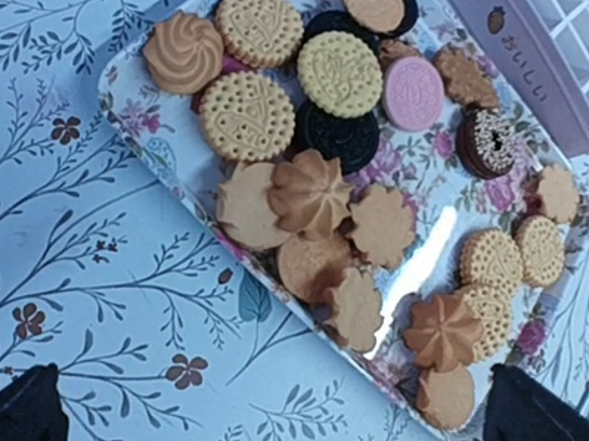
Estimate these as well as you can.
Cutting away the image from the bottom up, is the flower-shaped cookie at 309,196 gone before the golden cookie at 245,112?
yes
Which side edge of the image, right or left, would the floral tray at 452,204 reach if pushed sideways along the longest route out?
left
